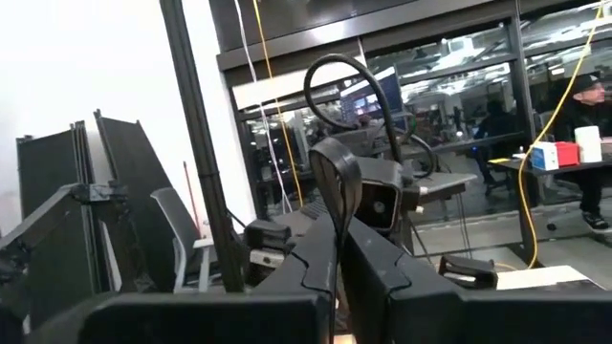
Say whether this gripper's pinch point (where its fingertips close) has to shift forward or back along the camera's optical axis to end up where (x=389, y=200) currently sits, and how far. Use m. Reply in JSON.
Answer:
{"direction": "forward", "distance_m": 0.117}

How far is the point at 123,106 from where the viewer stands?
3.131 m

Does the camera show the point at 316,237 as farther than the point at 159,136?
No

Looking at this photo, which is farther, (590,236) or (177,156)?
(177,156)

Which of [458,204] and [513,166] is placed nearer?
[513,166]

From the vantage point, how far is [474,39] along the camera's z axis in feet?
11.931

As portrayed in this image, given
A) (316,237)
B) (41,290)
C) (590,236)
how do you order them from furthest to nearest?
(590,236) → (41,290) → (316,237)

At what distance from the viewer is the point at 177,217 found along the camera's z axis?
222.2 centimetres

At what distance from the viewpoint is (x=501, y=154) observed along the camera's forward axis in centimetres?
358.9

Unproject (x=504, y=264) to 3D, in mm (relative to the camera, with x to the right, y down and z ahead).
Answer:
(1568, 756, 2523)

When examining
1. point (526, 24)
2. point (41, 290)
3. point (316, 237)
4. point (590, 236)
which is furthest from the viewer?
point (526, 24)

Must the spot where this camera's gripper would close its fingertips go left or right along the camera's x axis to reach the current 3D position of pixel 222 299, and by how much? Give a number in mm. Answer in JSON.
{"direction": "left", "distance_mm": 21}

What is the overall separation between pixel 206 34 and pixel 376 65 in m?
2.141

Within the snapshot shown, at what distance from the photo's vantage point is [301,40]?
3.794 m

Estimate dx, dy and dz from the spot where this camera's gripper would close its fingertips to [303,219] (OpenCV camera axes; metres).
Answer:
(-0.053, 0.206, 1.364)

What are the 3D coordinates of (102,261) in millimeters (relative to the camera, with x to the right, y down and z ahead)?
(-1483, 632, 2175)

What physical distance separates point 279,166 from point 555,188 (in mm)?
3007

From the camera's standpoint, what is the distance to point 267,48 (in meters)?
3.861

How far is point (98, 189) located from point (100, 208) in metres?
0.046

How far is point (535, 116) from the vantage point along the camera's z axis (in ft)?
11.198

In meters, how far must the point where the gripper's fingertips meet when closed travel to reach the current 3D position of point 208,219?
0.638

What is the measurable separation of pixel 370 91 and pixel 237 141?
9.047 feet

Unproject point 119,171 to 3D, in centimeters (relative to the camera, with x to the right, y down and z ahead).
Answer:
(-164.2, -0.3, 261.7)

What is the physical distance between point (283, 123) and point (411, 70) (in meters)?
1.714

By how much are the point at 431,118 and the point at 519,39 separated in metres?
1.261

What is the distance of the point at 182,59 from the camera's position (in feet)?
2.148

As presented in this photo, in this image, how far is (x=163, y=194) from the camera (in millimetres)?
2256
